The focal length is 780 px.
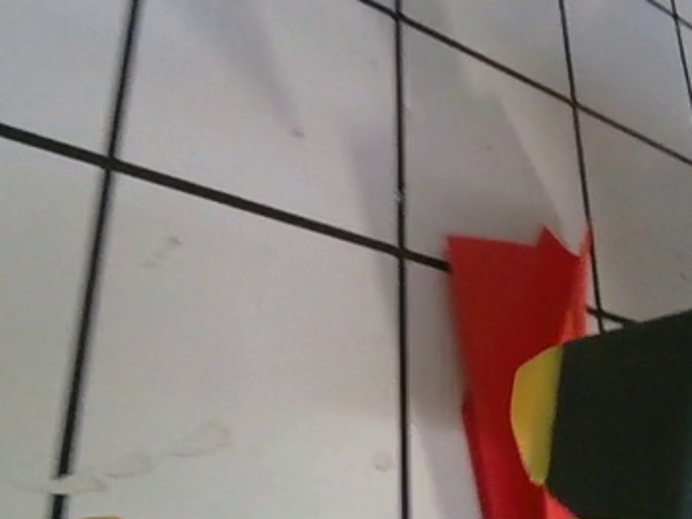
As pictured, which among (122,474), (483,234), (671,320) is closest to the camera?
(671,320)

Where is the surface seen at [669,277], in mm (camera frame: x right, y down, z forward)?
(145, 8, 349)

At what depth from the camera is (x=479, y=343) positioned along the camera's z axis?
0.26m

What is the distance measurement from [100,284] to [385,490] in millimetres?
99

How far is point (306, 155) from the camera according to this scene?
250 mm

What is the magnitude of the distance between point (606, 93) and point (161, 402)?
271 mm

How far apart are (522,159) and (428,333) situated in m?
0.10

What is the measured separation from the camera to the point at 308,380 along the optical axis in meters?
0.22

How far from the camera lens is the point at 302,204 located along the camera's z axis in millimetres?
242

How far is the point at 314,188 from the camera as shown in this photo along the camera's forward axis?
0.811 feet

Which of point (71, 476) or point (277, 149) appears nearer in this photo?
point (71, 476)

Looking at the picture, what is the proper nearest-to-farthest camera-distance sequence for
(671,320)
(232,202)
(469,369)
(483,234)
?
(671,320) < (232,202) < (469,369) < (483,234)

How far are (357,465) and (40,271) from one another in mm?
102

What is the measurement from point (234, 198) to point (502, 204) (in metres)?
0.12

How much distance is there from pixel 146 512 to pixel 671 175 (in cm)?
30.3

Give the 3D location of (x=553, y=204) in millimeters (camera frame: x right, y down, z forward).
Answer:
(84, -22, 316)

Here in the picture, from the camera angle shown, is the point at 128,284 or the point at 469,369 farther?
the point at 469,369

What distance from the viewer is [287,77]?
257 millimetres

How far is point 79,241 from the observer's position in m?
0.20

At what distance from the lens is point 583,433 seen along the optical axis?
0.17m

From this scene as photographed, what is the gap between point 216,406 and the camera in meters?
0.20

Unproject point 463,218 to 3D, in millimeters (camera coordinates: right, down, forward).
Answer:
(42, -15, 282)

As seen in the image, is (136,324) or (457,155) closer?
(136,324)
